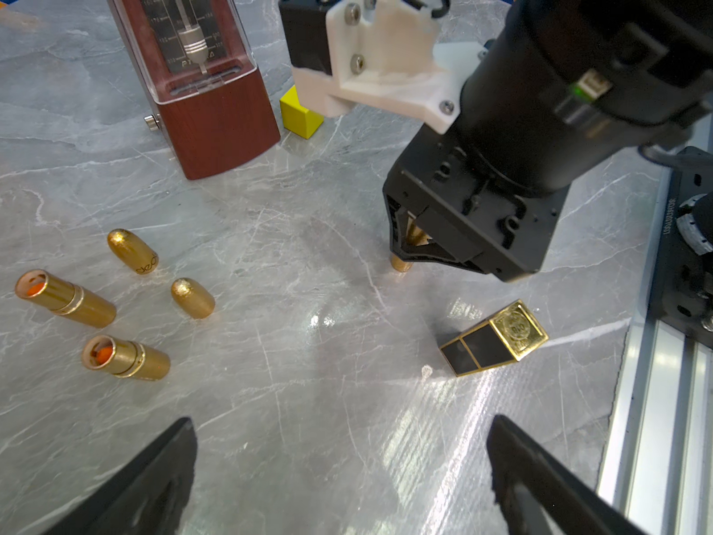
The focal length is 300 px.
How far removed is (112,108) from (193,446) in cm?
33.2

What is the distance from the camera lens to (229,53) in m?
0.212

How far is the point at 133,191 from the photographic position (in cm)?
24.7

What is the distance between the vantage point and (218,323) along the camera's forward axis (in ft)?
0.705

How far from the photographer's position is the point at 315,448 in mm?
193

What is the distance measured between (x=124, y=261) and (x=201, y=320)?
6.6 cm

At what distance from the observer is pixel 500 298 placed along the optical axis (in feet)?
0.808

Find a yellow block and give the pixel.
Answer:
(300, 112)

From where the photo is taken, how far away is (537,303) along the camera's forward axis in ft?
0.812

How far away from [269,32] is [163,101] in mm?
208

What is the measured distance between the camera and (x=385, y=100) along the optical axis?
131mm

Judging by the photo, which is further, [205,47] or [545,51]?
[205,47]

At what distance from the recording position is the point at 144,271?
220 millimetres

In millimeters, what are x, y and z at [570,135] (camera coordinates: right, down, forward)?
(65, -38, 94)

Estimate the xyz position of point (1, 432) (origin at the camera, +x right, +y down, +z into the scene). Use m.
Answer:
(-0.218, 0.095, 0.176)

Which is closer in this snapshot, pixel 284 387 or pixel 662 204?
pixel 284 387

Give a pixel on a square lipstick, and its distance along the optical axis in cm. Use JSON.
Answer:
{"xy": [493, 338], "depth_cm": 16.2}

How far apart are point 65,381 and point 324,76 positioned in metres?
0.240

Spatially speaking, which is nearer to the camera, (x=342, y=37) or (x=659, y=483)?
(x=342, y=37)
